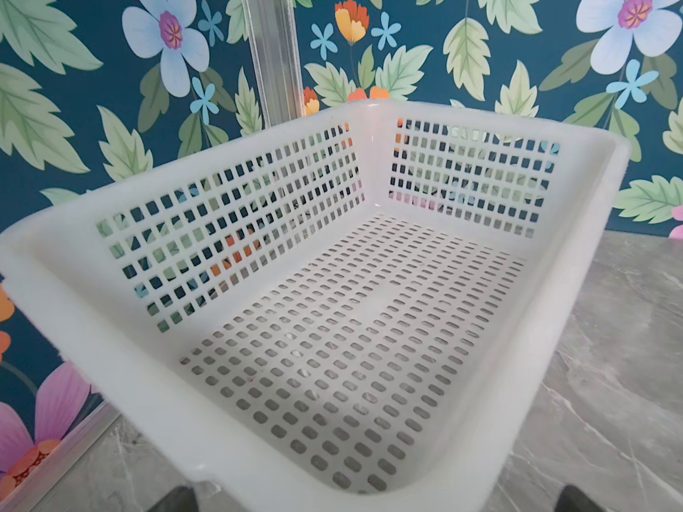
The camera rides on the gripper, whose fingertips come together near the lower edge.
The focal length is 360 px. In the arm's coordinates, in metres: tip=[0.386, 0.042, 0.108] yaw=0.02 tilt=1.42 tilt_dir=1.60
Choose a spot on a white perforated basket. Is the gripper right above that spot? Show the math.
White perforated basket: pixel (309, 297)
Spot straight below the gripper: (374, 509)
Error right in the picture ≈ -0.053 m
Error up in the picture ≈ 0.189 m
Picture right, in the arm's axes = (cos(yaw), sin(yaw)) = (cos(0.02), sin(0.02)) = (1.000, 0.020)
Picture up, in the arm's axes = (-sin(yaw), cos(yaw)) = (-0.020, 1.000)
Move = error right × picture right + error up × picture up = -0.053 × (1.000, 0.020) + 0.189 × (-0.020, 1.000) = (-0.057, 0.188) m
Goal = tip + move = (0.386, 0.042) + (-0.057, 0.188) = (0.329, 0.230) m
Distance to move = √((-0.057)² + 0.188²) = 0.196 m
Lined up (within 0.02 m)? 0.196 ≥ 0.02, so no
